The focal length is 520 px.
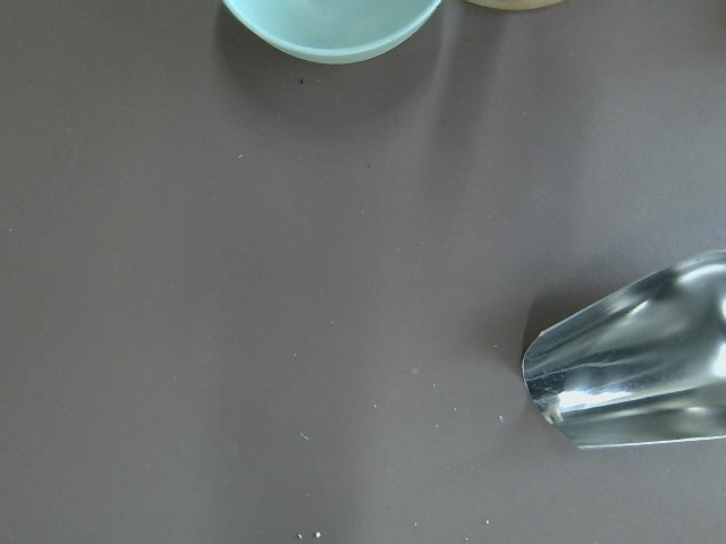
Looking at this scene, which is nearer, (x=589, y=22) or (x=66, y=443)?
(x=589, y=22)

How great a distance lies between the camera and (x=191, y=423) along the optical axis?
323 millimetres

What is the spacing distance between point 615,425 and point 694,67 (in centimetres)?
21.2

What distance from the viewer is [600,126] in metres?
0.308

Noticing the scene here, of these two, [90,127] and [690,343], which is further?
[90,127]

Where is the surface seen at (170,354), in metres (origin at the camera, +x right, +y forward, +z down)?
(-0.119, 0.323, 0.052)

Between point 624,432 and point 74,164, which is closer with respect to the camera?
point 624,432

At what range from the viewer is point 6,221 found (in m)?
0.328

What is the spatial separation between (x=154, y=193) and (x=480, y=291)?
0.207m

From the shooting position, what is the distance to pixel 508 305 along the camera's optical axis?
1.025 feet

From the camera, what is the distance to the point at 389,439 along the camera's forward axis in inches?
12.48

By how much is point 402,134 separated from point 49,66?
0.224 m

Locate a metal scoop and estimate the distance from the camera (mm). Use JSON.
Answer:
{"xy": [635, 353], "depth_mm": 285}

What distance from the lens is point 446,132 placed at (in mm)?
313

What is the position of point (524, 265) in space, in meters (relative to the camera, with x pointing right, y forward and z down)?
(0.095, 0.311, -0.003)

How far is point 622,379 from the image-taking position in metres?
0.289

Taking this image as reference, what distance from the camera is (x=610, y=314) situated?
28.4cm

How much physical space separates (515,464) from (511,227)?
0.142m
